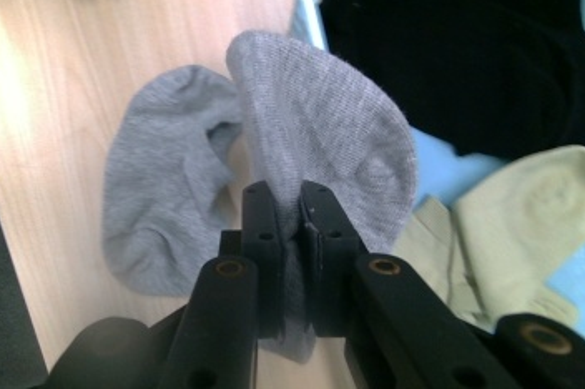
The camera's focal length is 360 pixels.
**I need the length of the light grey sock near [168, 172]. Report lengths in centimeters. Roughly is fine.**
around 14 centimeters

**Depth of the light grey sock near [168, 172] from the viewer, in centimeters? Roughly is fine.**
around 22 centimeters

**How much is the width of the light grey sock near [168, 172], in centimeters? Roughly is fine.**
around 7 centimeters

